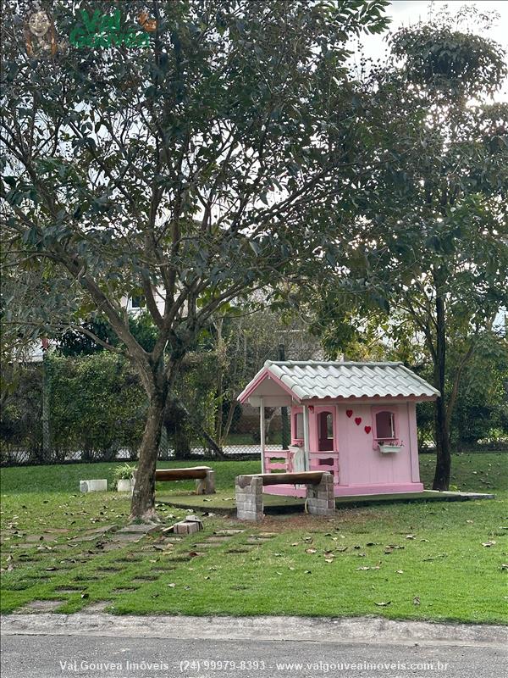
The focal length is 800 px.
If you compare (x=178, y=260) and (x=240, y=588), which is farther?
(x=178, y=260)

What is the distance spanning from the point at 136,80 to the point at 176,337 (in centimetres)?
400

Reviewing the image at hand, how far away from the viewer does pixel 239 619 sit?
6.71 m

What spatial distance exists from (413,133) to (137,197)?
4.31m

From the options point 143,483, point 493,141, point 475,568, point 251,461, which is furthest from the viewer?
point 251,461

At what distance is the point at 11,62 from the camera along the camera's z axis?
10328mm

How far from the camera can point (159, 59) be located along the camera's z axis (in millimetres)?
10414

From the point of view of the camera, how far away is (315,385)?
15.0 meters

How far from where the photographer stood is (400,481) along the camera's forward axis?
15.6 meters

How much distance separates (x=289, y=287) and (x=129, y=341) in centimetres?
297

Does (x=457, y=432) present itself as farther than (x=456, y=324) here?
Yes

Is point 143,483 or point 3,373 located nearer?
point 143,483

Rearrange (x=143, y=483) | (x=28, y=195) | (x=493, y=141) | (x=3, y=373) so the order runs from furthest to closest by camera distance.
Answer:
(x=3, y=373)
(x=493, y=141)
(x=143, y=483)
(x=28, y=195)

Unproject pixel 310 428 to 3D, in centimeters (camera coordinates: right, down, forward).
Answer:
(106, 168, 1513)

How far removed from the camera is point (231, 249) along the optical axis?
415 inches

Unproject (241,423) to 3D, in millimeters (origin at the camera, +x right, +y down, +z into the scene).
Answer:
(-369, 2530, 24109)

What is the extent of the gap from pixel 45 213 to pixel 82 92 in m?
2.92

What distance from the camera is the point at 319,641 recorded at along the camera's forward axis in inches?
244

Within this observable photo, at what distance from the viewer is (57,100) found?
35.9 feet

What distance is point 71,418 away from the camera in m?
22.0

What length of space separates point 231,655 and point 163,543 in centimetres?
473

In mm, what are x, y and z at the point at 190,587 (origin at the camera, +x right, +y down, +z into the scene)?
(-611, 2409, 7781)

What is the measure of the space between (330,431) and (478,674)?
1250cm
